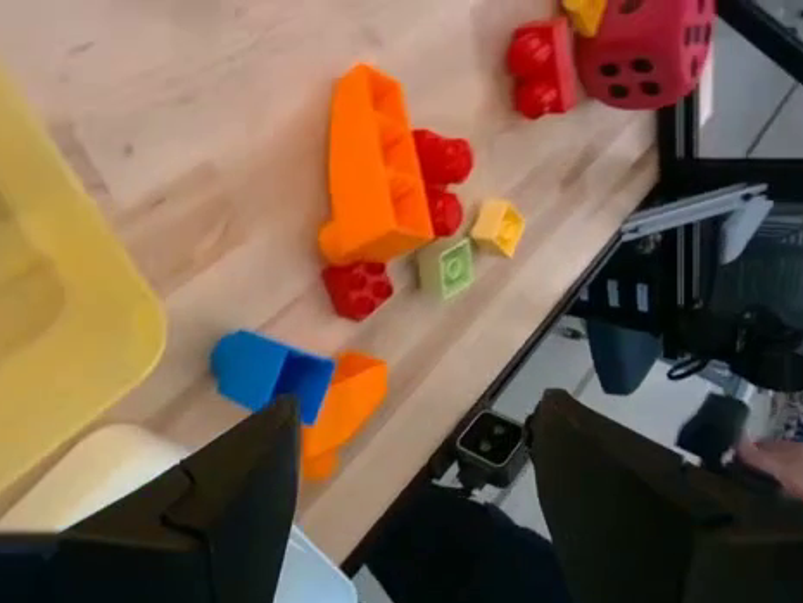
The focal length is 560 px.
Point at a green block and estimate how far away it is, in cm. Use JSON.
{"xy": [446, 258], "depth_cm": 36.7}
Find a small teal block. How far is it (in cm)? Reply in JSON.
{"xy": [265, 370], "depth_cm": 24.2}
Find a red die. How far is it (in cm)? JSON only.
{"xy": [641, 61], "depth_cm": 44.2}
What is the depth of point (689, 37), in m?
0.43
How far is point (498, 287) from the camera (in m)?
0.45
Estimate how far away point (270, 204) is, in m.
0.28
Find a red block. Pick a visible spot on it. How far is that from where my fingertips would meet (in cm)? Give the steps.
Where the fingertips would meet: at (415, 414), depth ~ 11.0 cm
Red block: at (356, 284), depth ~ 31.3 cm
Forward = object depth - fingertip depth = 31.3 - 11.0 = 20.3 cm
Right of the fingertips ~ -1.4 cm
Down from the fingertips ~ -3.7 cm
Distance = sqrt(forward**2 + right**2 + down**2) = sqrt(20.3**2 + (-1.4)**2 + (-3.7)**2) = 20.7 cm
